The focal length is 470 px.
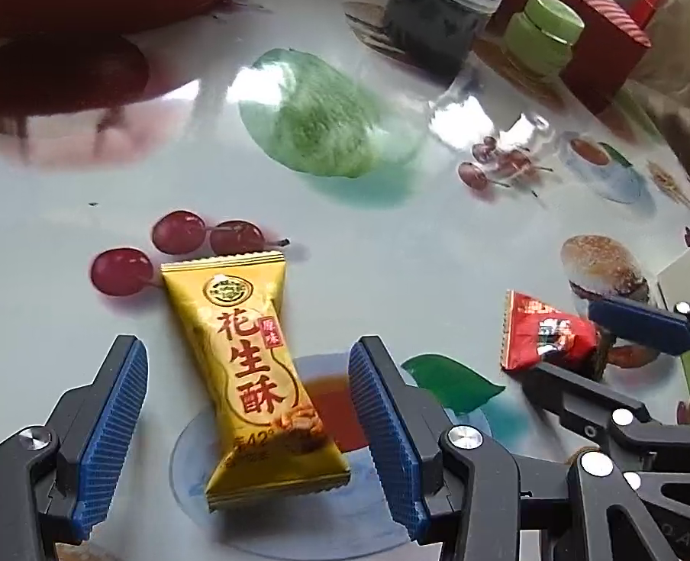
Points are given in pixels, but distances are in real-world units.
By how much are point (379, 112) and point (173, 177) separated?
0.384ft

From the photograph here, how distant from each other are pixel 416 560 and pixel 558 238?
0.179 metres

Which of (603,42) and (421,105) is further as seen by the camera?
(603,42)

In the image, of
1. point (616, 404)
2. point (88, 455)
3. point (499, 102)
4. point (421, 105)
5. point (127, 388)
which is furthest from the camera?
point (499, 102)

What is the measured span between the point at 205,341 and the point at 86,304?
1.65 inches

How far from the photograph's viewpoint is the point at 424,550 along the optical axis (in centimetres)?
13.3

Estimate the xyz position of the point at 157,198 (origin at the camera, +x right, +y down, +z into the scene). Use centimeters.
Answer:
(-6.6, -2.9, 15.6)

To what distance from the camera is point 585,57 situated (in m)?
0.387

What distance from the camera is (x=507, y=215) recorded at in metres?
0.229

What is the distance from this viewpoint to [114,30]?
0.187 metres

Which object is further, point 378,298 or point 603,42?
point 603,42

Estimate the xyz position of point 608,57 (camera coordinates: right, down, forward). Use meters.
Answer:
(0.282, -0.208, 0.384)

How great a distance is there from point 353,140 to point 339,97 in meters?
0.031

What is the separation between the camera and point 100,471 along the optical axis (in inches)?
2.90

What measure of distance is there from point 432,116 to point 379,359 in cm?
18.0

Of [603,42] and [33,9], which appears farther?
[603,42]

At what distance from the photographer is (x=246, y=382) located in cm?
11.6

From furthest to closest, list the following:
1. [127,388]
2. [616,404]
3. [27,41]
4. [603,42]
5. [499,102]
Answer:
[603,42] > [499,102] > [27,41] > [616,404] > [127,388]

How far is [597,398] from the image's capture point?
151mm

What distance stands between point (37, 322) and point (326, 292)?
96 millimetres

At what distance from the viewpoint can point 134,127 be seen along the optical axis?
16.7 centimetres

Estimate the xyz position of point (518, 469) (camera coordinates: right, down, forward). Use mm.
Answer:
(34, 35, 78)

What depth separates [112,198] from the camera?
14.8cm
